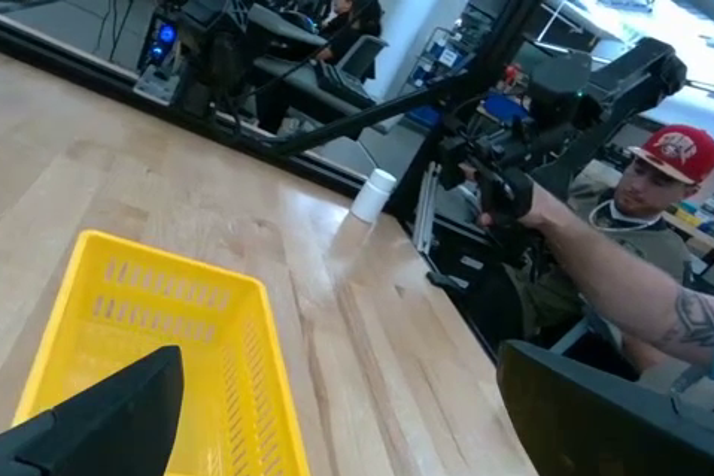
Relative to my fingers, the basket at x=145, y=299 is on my left.
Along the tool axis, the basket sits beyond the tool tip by 17.4 cm.
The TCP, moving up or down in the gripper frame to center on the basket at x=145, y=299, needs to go 5.9 cm down.
